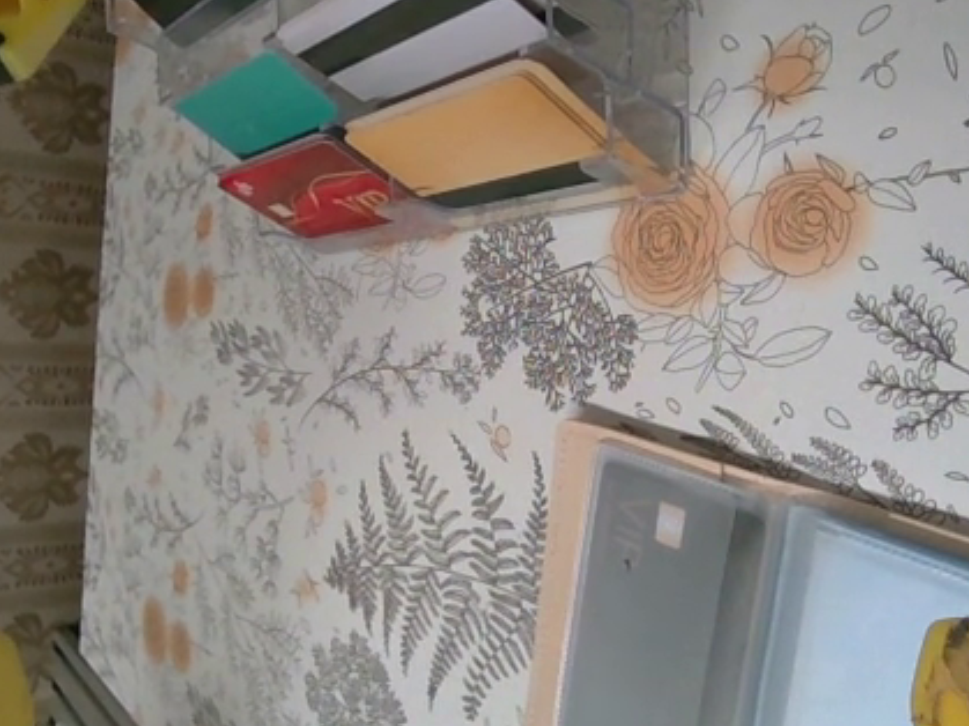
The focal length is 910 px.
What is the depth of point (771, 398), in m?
0.226
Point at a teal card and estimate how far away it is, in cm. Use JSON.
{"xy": [257, 95], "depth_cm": 31.9}
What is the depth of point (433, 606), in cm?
33.0
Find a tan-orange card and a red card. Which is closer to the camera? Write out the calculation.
Tan-orange card: at (477, 144), depth ≈ 26.4 cm
Red card: at (304, 188), depth ≈ 33.6 cm
Depths: 26.4 < 33.6
Answer: tan-orange card
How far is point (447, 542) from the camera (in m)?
0.325
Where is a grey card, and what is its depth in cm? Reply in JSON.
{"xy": [651, 639], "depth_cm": 24.2}
